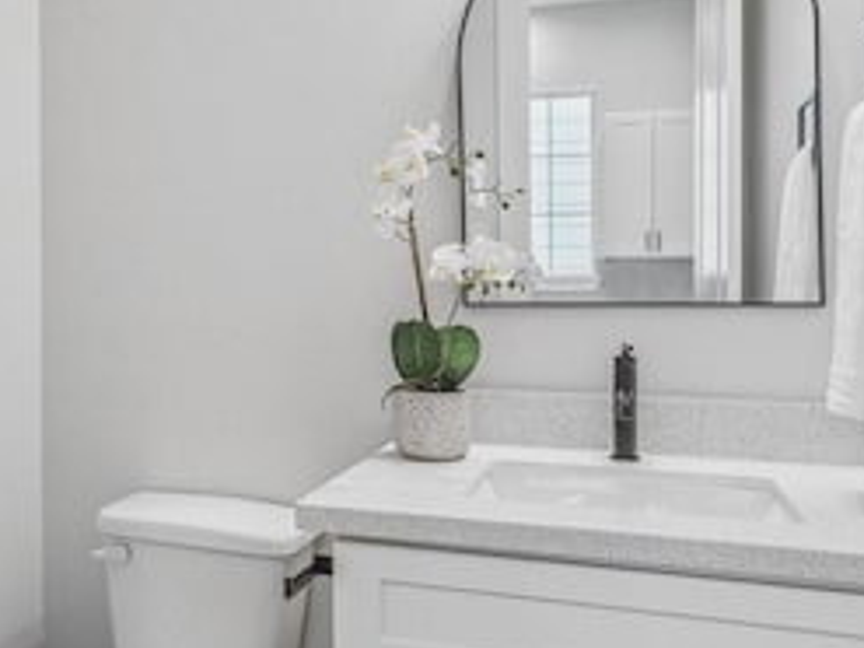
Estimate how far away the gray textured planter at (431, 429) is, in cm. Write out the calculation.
Edges: (392, 425), (471, 425)
Physical size ≈ 13.5 cm
Apparent size = 471 − 392 = 79 px
Focal length ≈ 910 px
Distance from the camera = focal length × physical size / apparent size = 910 × 13.5 / 79 = 155.5 cm
